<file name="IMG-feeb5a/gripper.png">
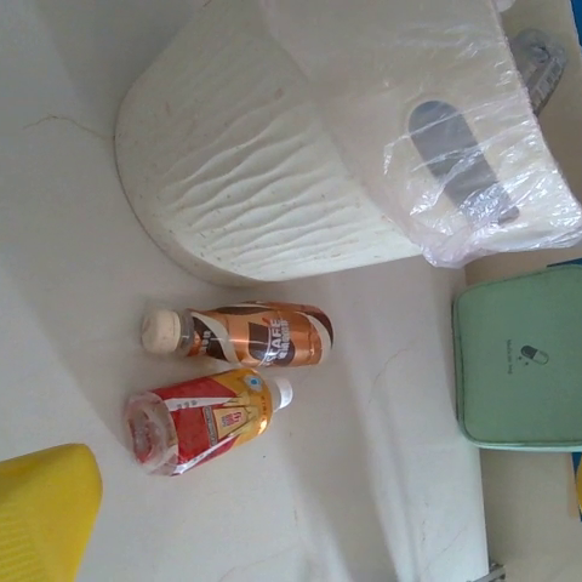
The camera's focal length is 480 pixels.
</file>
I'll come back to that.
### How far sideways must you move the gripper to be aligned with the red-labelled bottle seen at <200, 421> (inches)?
3.5 inches to the left

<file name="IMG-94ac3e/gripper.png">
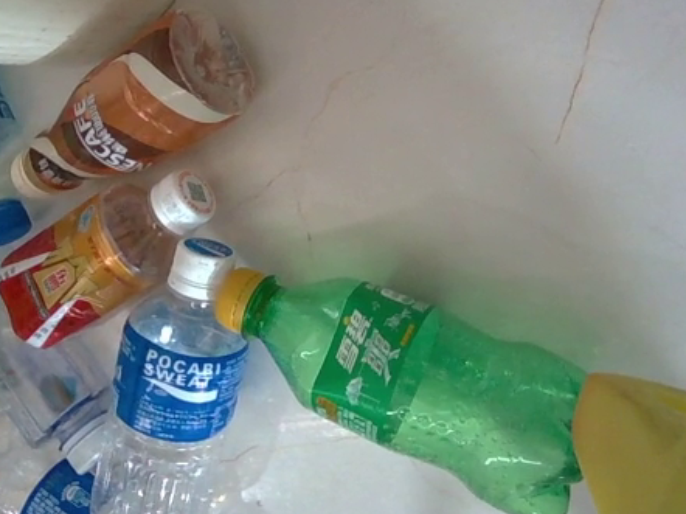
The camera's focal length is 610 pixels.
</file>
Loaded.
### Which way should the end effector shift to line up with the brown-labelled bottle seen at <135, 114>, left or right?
left

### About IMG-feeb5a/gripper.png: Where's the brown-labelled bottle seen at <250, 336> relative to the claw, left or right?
left

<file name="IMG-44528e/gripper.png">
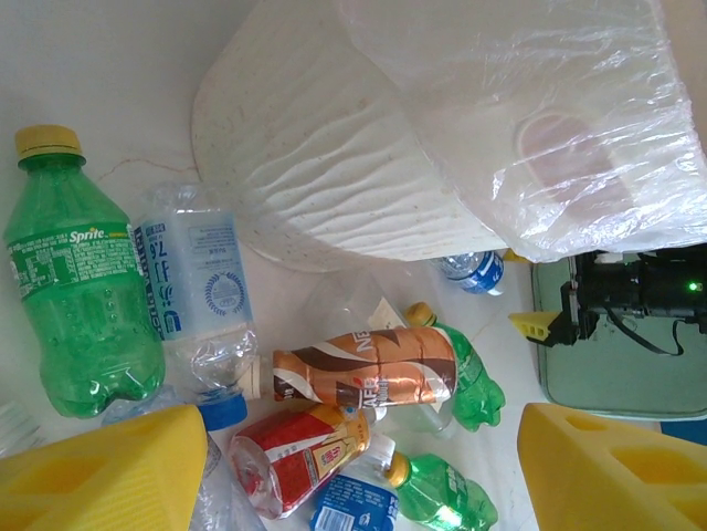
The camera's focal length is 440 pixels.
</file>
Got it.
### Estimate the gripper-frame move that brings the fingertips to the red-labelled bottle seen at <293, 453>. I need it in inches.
1.7 inches to the left, then 6.7 inches down, then 5.5 inches forward

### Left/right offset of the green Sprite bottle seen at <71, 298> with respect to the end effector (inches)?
5.8 inches to the left

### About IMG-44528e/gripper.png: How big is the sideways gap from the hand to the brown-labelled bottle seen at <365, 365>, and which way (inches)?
0.2 inches to the right

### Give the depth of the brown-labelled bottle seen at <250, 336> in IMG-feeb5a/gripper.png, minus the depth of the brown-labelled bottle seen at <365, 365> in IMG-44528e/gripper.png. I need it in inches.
2.8 inches

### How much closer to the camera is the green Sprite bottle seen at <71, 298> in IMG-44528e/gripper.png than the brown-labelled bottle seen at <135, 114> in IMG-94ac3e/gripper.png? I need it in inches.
2.2 inches

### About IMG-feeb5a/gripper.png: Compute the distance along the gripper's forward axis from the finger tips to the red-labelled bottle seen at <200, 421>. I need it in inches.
around 7.2 inches

